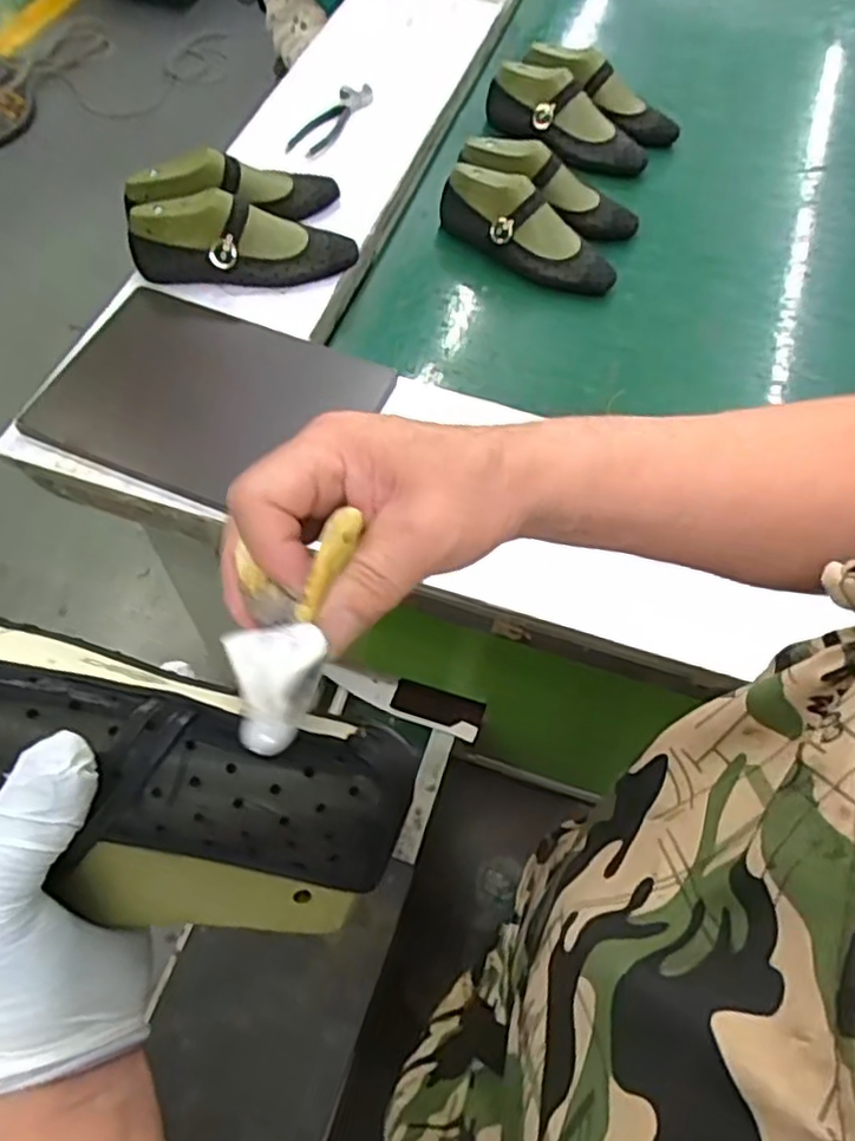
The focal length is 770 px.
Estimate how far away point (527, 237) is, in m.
0.971
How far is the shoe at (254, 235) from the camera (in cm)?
90.9
